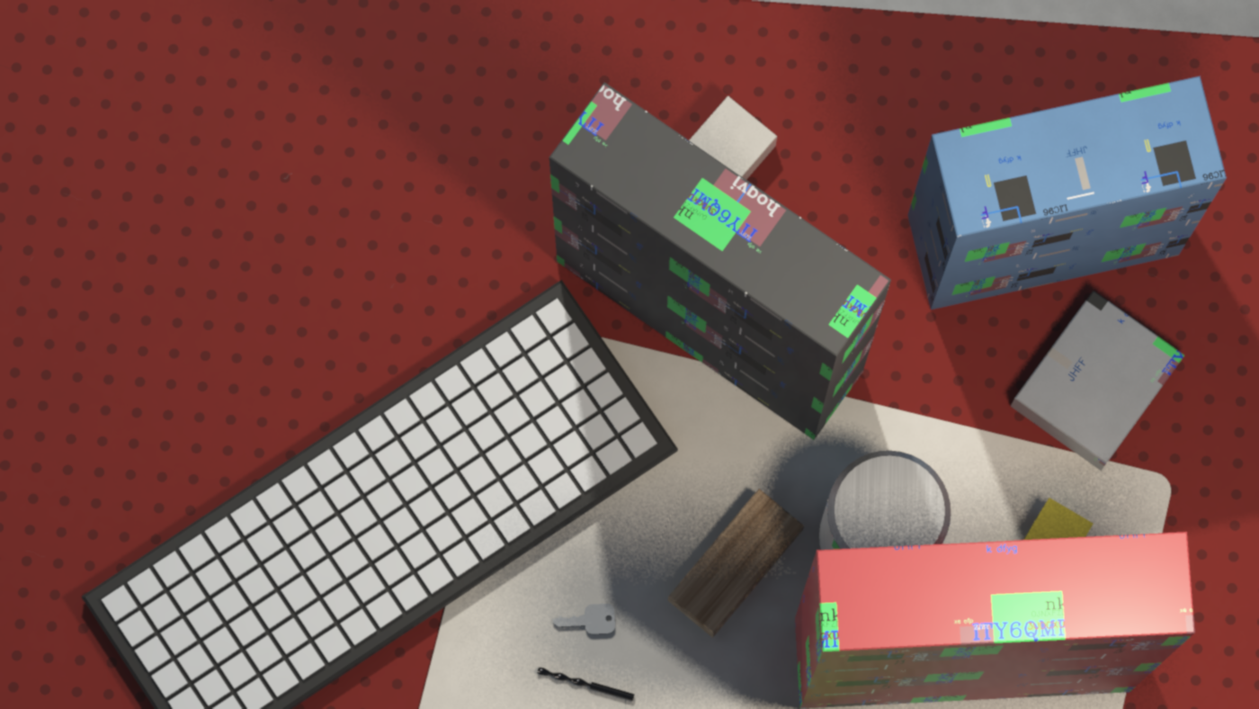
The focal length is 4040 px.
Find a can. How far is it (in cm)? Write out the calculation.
Pixel: (886, 504)
Edge pixels: (827, 501), (947, 495)
Span in the image = sqrt((947 - 827)^2 + (501 - 495)^2) = 120 px
True span ≈ 7.2 cm
Distance = focal length * true span / span in the image = 4040 * 7.2 / 120 = 242.4 cm
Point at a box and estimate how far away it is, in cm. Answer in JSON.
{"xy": [712, 261], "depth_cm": 227.2}
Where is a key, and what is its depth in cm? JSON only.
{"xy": [591, 619], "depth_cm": 250.5}
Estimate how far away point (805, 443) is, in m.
2.530
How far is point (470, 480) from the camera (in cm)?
250.8
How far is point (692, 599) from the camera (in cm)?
249.0
